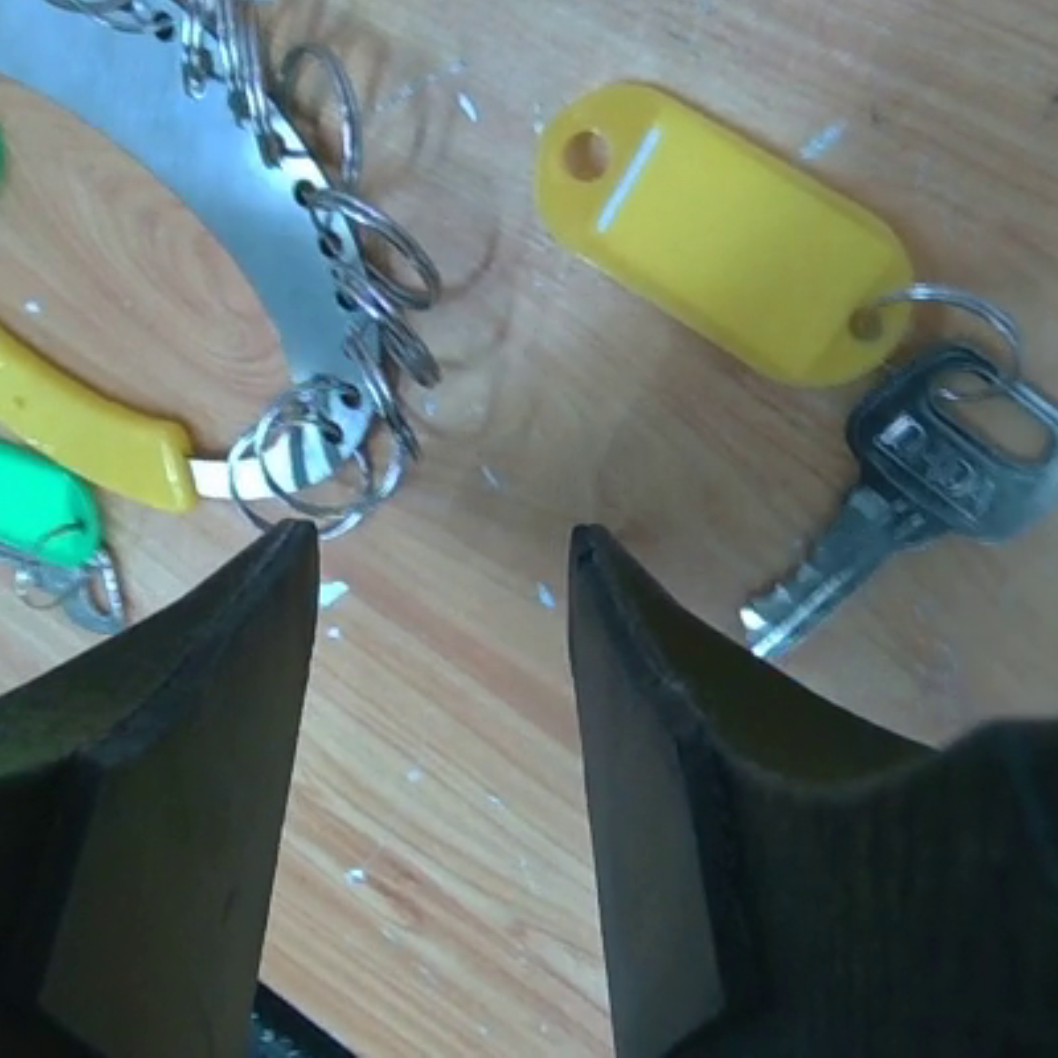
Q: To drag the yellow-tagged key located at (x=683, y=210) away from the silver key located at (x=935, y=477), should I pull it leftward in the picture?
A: yes
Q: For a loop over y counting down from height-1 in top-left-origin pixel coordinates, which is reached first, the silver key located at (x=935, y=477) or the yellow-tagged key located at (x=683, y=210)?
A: the silver key
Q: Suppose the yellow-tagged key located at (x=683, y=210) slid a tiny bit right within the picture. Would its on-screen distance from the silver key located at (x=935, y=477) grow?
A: no
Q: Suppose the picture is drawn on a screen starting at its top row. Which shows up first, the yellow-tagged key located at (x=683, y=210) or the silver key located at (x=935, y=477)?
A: the yellow-tagged key
